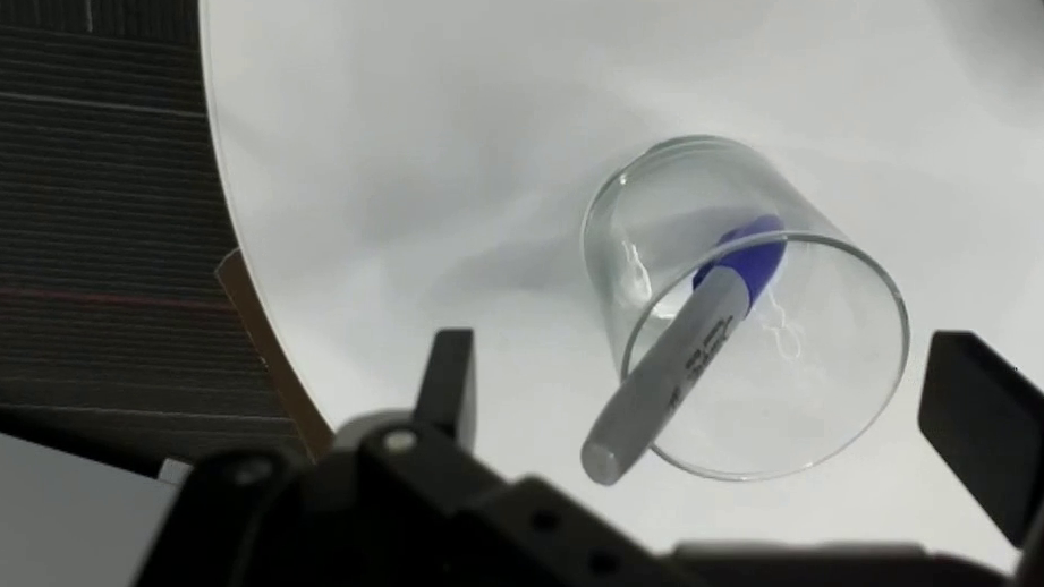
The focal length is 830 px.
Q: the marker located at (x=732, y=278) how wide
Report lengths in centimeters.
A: 1.6cm
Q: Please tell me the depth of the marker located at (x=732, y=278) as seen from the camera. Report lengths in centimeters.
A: 26.1cm
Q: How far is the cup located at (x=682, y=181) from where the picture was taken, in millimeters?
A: 289mm
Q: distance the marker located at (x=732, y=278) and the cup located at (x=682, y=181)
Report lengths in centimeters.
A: 4.5cm
